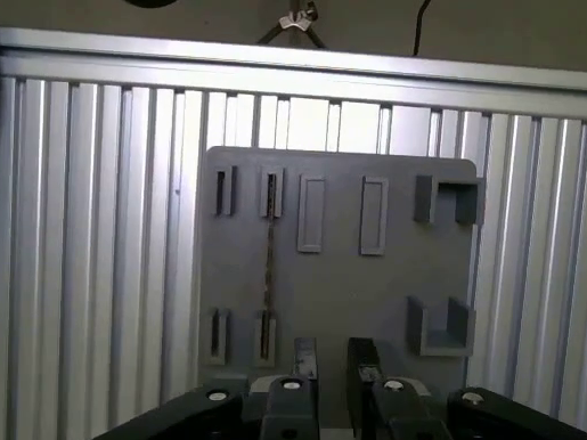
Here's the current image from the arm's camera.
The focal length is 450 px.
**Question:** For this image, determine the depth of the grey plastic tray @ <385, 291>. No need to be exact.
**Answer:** around 346 mm

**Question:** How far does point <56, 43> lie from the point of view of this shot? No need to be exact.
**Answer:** around 330 mm

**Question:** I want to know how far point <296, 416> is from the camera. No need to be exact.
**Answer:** around 98 mm

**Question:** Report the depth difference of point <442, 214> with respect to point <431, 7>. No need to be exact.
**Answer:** around -781 mm

